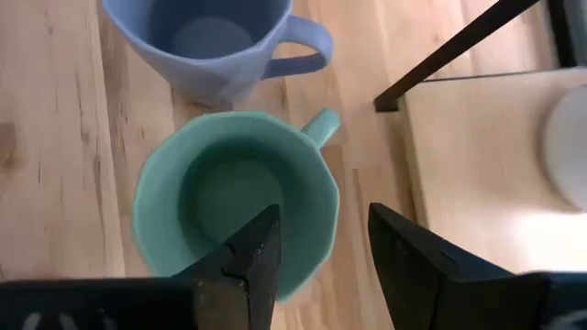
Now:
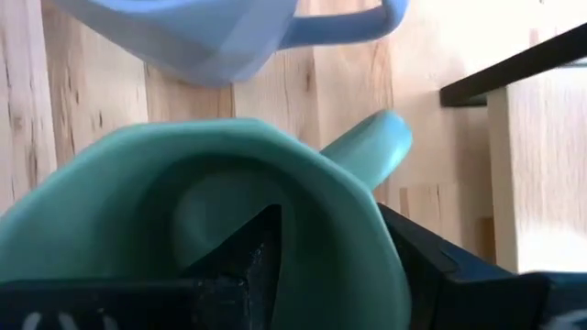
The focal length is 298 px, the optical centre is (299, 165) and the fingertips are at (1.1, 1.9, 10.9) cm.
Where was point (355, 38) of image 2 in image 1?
[307, 71]
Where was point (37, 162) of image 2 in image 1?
[99, 165]
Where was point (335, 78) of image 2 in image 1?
[301, 97]
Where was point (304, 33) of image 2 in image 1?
[277, 68]
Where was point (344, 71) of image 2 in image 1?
[307, 91]
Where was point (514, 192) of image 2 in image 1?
[419, 168]
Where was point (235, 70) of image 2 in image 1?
[235, 94]
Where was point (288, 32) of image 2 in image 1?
[266, 69]
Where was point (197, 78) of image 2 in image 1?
[211, 99]
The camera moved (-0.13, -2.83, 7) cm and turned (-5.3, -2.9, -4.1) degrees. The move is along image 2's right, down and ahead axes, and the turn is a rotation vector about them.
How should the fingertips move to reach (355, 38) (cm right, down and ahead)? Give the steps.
Match in image 1: (307, 71)
Lens distortion: small
Corrected for the turn = (307, 71) rotated by (5.3, 2.9, 4.1) degrees = (331, 41)
Disparity in x = 331 - 355 = -24 px
Pixels from centre = 331 - 299 = 32 px
Depth = (focal length · move right - pixels from centre · move ahead) / disparity = (298 · (-0.13) - 32 · 7) / (-24) = (-38.74 - 224) / (-24) = -262.74 / (-24) = 10.9 cm
Right of the camera = (x - centre x) · depth / focal length = (355 - 299) · 10.9 / 298 = 2.0 cm
Down from the camera = (y - centre y) · depth / focal length = (38 - 165) · 10.9 / 298 = -4.6 cm
From the fingertips = (right, down, depth) - fingertips = (2.0, -4.6, 10.9) - (1.1, 1.9, 10.9) = (0.9, -6.5, 0.0) cm
Would the fingertips close on that exact spot? no
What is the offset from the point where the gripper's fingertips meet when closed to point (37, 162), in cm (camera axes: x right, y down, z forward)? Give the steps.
Match in image 1: (99, 165)
Lens distortion: small
Corrected for the turn = (99, 165) rotated by (5.3, 2.9, 4.1) degrees = (120, 124)
Disparity in x = 120 - 37 = 83 px
Pixels from centre = 120 - 299 = -179 px
Depth = (focal length · move right - pixels from centre · move ahead) / disparity = (298 · (-0.13) - (-179) · 7) / 83 = (-38.74 - (-1253)) / 83 = 1214.26 / 83 = 14.6 cm
Right of the camera ≈ -13.0 cm
Down from the camera ≈ -0.1 cm
From the fingertips = (right, down, depth) - fingertips = (-13.0, -0.1, 14.6) - (1.1, 1.9, 10.9) = (-14.1, -2.0, 3.7) cm
Would the fingertips close on that exact spot? no
